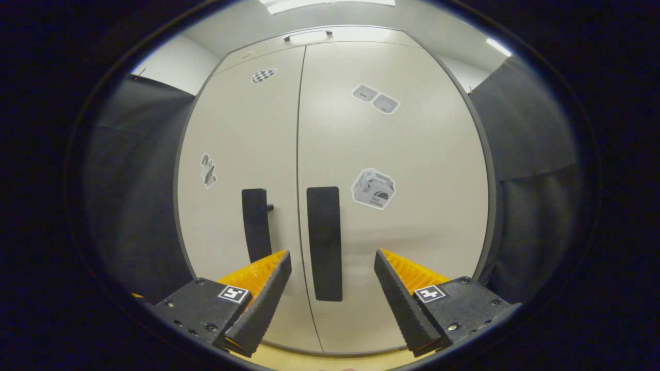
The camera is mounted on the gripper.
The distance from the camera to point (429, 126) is 6.6 inches.
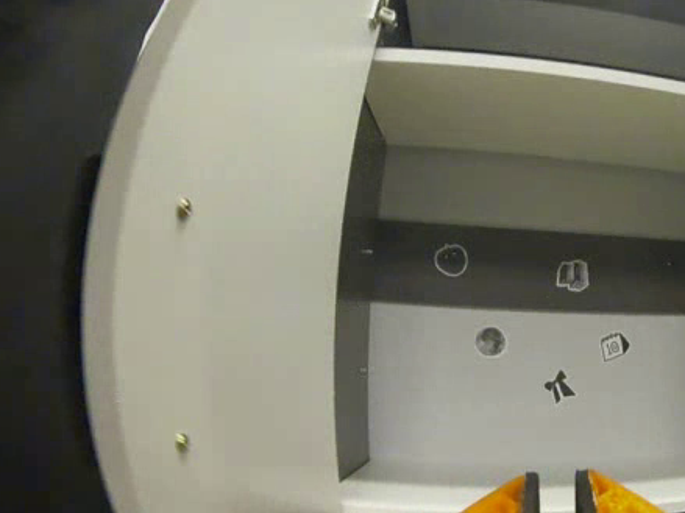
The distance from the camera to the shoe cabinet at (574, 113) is 17.5 inches.
